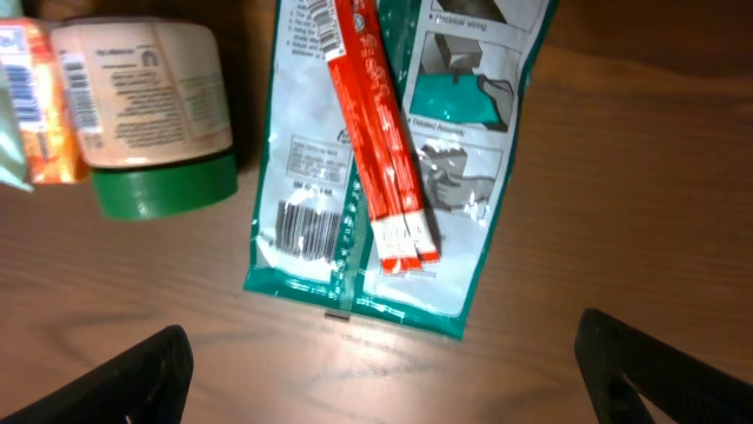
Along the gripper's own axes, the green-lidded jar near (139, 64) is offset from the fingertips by 3.7 inches to the left, 2.4 inches up and 3.6 inches forward.
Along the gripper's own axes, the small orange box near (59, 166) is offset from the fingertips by 6.1 inches to the left, 0.5 inches up and 4.1 inches forward.
